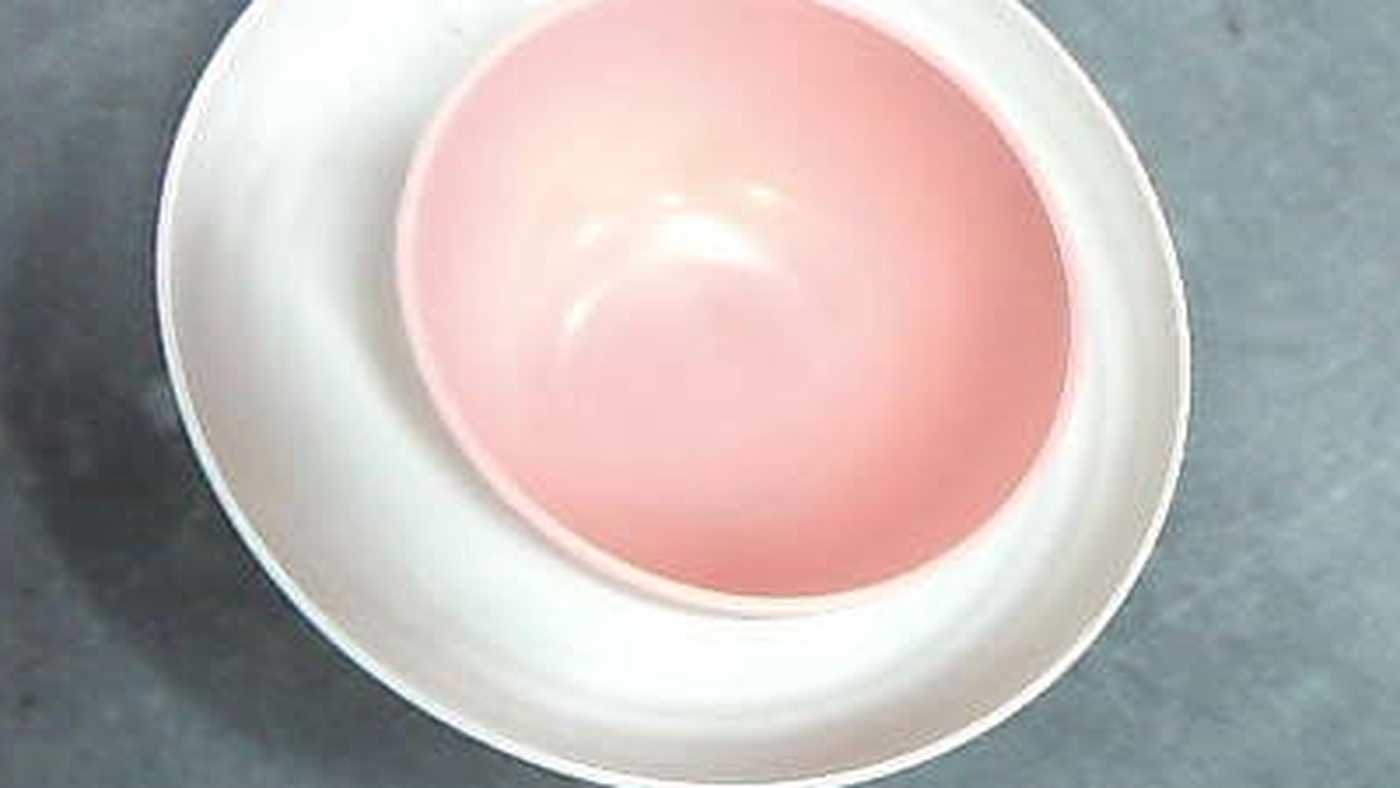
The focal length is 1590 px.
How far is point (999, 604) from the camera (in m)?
0.308
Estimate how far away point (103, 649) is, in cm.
28.2
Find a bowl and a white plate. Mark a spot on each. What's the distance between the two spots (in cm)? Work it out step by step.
Bowl: at (733, 271), depth ≈ 33.4 cm
White plate: at (579, 674), depth ≈ 28.6 cm
Gap in the image plane ≈ 8.5 cm
Depth gap = 33.4 − 28.6 = 4.8 cm
Straight-line distance = √(gap in the image plane² + depth gap²) = √(8.5² + 4.8²) = 9.8 cm
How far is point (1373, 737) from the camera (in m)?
0.352
